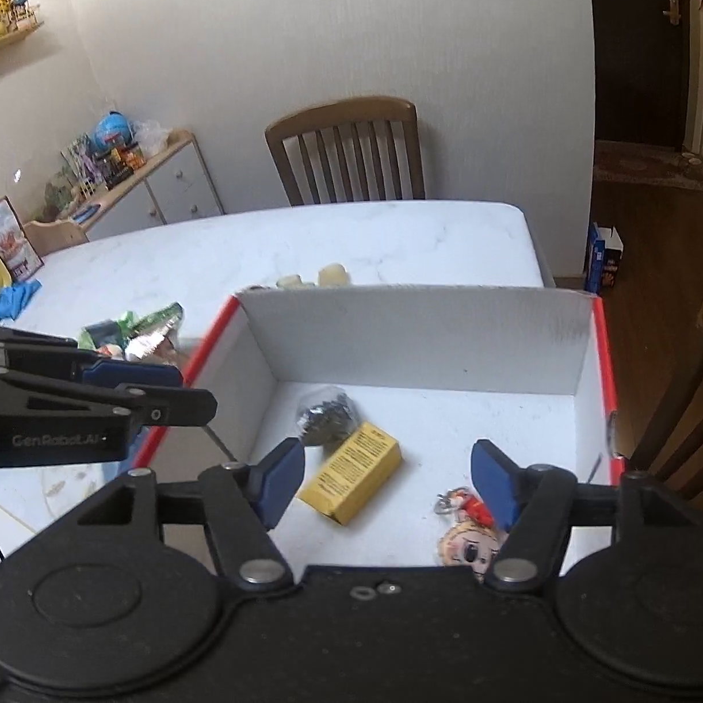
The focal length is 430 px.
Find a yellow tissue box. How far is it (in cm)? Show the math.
Pixel: (369, 457)
Opposite edges: (332, 455), (373, 492)
Size in the image = √((373 − 332)² + (492 − 455)²) = 55 px
True size ≈ 4.0 cm
Depth = focal length × true size / size in the image = 430 × 4.0 / 55 = 31.3 cm
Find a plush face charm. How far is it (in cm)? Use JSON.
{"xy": [471, 545], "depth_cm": 23.4}
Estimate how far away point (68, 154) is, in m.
0.977
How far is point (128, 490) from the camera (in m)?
0.075
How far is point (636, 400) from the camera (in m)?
1.131
